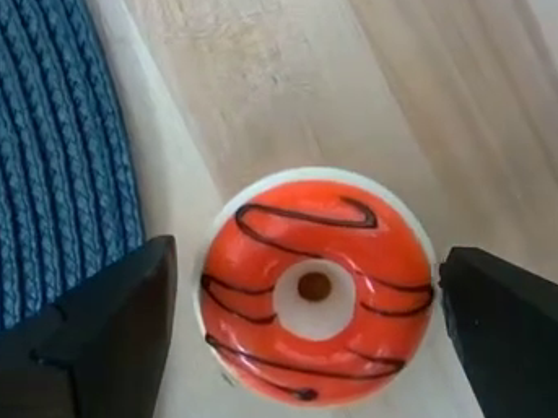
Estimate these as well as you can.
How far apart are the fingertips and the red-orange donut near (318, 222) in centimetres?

1.4 cm.

